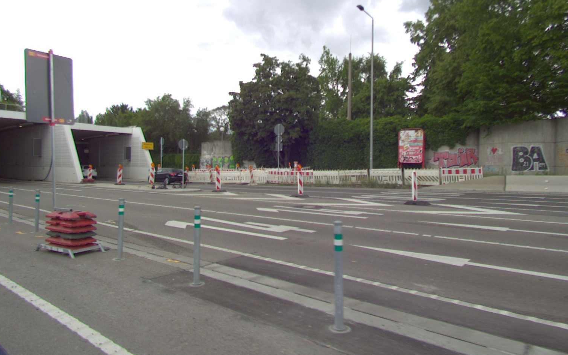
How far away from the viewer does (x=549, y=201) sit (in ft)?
46.6

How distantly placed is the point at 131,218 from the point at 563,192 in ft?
60.5

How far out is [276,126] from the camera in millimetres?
33662

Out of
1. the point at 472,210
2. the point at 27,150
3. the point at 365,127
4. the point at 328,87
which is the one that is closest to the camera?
the point at 472,210

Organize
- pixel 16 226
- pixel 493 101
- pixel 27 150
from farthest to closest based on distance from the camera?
1. pixel 27 150
2. pixel 493 101
3. pixel 16 226

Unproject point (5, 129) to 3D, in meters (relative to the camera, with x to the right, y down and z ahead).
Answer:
(-29.08, -4.89, 38.78)

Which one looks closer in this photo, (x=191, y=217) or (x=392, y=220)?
(x=392, y=220)

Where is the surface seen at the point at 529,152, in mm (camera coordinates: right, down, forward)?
(15925, -1558, 24177)

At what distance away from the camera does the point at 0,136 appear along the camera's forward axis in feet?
153

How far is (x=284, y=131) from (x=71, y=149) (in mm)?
17778

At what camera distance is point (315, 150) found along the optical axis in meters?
34.5

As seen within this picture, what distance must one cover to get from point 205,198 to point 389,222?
10.2 meters

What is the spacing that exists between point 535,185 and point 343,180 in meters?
10.9

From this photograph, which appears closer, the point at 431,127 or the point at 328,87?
the point at 431,127

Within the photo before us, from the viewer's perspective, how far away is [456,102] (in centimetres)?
3265

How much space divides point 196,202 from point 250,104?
20.9 meters

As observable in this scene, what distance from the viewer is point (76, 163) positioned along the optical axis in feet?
101

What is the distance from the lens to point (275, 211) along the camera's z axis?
12.1 meters

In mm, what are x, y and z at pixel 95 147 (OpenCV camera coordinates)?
(-27013, -4237, 53503)

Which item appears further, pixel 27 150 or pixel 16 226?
pixel 27 150

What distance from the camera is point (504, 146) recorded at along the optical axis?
2517 cm

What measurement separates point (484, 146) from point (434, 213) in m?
18.7

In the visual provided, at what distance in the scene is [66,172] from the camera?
31370 mm
